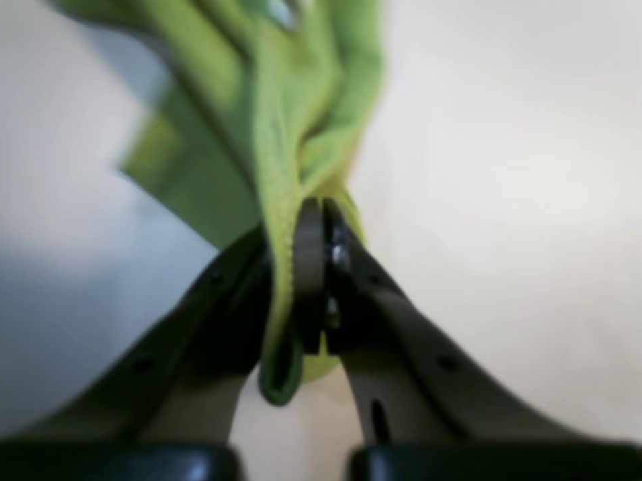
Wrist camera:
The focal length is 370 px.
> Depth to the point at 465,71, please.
15.7 centimeters.
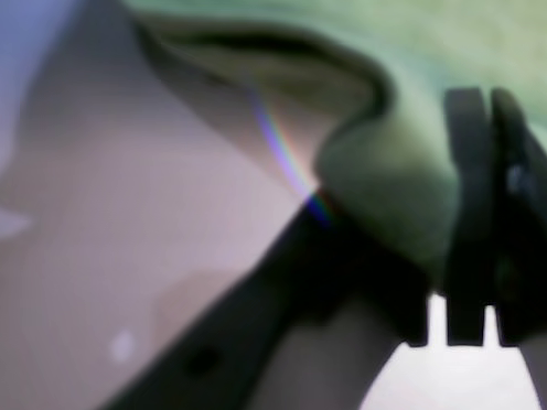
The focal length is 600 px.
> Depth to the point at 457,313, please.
9.5 centimeters.
